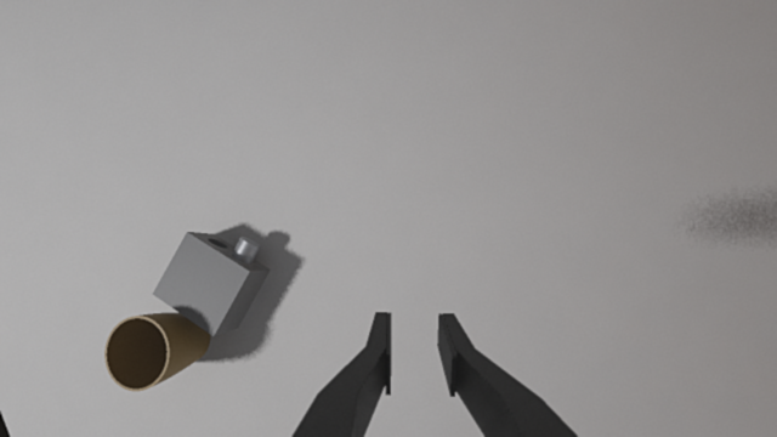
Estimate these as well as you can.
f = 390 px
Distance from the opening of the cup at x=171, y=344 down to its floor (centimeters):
5.5
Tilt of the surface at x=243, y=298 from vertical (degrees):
0
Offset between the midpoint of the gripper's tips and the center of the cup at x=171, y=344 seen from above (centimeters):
22.6
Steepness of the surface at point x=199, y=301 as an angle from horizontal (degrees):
0
